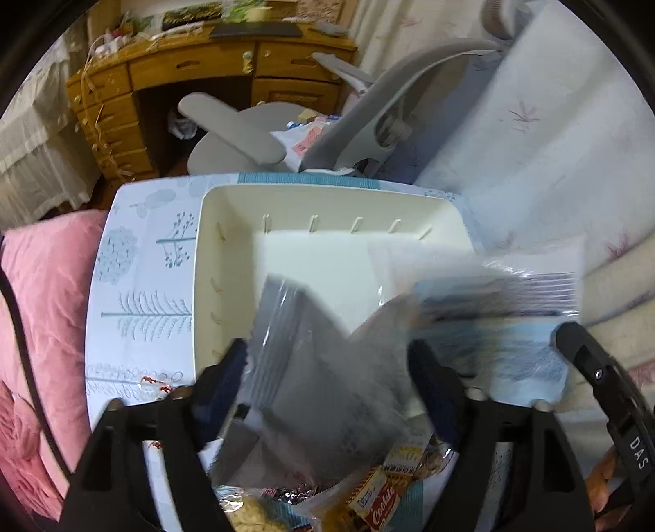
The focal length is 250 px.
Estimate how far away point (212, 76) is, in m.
0.62
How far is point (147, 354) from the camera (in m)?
0.23
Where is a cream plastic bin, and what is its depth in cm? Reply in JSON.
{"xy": [310, 235], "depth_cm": 33.6}
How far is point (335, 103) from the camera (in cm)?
85.3
